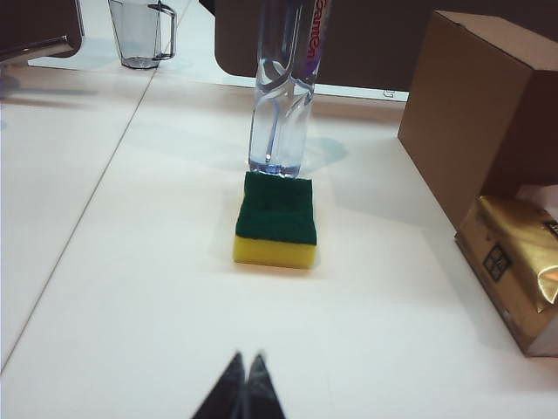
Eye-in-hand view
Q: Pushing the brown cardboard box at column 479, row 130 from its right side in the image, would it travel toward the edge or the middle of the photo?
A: the middle
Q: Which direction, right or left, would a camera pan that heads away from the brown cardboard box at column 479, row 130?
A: left
